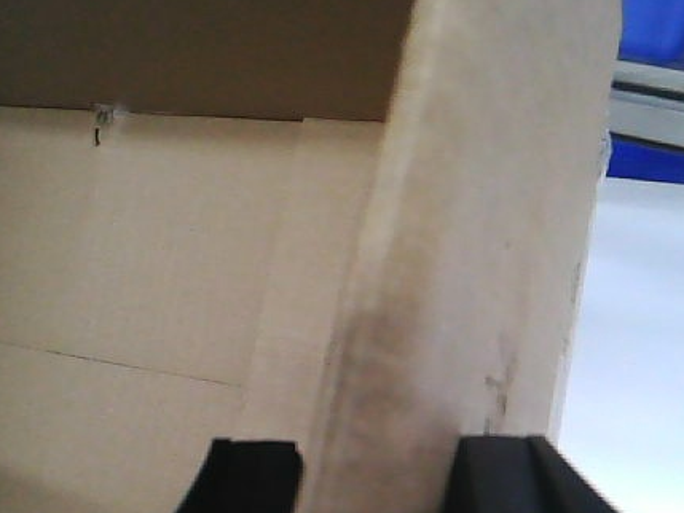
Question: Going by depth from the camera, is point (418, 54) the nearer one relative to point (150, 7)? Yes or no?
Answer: yes

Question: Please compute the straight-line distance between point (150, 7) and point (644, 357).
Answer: 468 mm

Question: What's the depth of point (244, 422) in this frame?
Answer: 357 mm

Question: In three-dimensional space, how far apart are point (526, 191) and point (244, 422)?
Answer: 250 mm

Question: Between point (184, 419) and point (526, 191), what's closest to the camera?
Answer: point (526, 191)

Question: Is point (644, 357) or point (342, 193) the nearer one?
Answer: point (342, 193)

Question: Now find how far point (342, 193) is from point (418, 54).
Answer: 281 mm

